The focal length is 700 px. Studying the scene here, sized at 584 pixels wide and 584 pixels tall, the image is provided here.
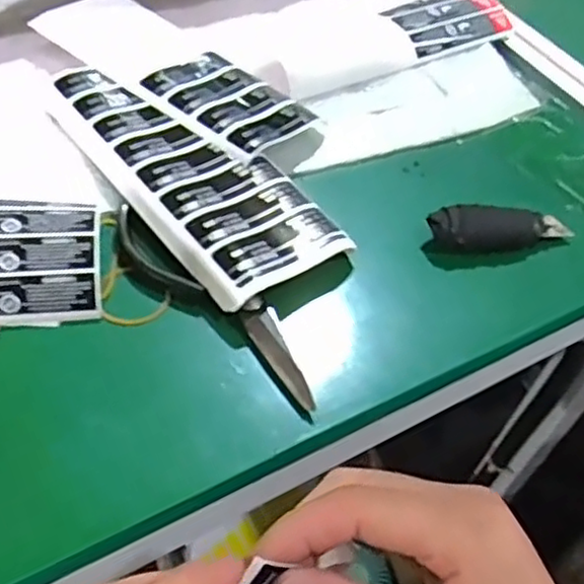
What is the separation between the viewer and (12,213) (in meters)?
0.406

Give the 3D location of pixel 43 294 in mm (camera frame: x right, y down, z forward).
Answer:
(-139, 1, 388)

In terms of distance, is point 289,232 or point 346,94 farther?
point 346,94

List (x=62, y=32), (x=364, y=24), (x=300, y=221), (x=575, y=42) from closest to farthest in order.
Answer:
1. (x=300, y=221)
2. (x=62, y=32)
3. (x=364, y=24)
4. (x=575, y=42)

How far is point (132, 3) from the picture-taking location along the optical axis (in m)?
0.548

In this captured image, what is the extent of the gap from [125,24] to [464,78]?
27.3 cm

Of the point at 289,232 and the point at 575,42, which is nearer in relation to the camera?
the point at 289,232

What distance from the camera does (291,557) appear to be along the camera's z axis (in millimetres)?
221

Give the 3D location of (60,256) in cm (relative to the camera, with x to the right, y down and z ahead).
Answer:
(-13.2, -2.1, 39.5)

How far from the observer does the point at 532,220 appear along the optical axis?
0.453 meters

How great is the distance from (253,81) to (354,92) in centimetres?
8.2

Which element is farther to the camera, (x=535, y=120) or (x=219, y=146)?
(x=535, y=120)

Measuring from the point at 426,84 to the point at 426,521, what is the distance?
0.421 metres

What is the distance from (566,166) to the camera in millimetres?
513

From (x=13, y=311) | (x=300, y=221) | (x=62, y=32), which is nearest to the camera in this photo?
(x=13, y=311)

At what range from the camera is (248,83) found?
1.661 ft

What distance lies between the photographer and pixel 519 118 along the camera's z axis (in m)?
0.553

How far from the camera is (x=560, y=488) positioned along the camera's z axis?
1.142 m

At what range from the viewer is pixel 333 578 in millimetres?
221

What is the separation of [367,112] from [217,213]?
17.8 centimetres

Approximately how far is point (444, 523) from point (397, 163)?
0.332 m

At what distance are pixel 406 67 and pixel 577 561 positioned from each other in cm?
76.6

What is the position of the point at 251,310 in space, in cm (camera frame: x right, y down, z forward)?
(-2.3, 1.1, 39.9)
